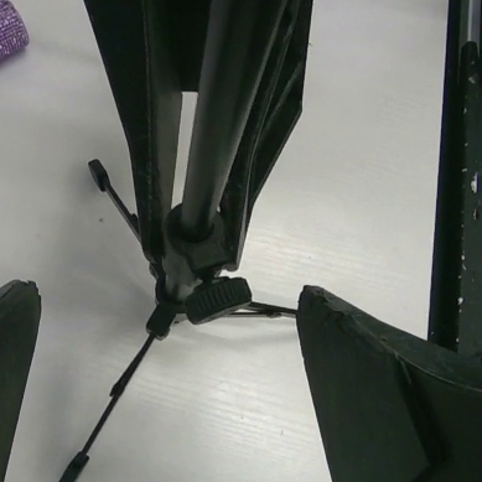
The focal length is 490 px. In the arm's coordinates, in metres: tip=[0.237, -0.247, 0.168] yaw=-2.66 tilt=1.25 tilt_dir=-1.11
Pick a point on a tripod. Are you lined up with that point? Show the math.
Tripod: at (239, 35)
Where the gripper would land, going straight down: (158, 358)
Error right in the picture ~ 0.010 m
Error up in the picture ~ 0.025 m
Picture right, in the arm's axes = (cos(yaw), sin(yaw)) = (cos(-2.66), sin(-2.66)) = (-0.886, -0.463)
Picture up, in the arm's axes = (-sin(yaw), cos(yaw)) = (0.463, -0.886)
Move = error right * picture right + error up * picture up = 0.010 * (-0.886, -0.463) + 0.025 * (0.463, -0.886) = (0.003, -0.027) m
Goal = tip + move = (0.237, -0.247) + (0.003, -0.027) = (0.240, -0.274) m
Length of the move = sqrt(0.003**2 + (-0.027)**2) = 0.027 m
Lined up (within 0.02 m)? 0.027 >= 0.02, so no
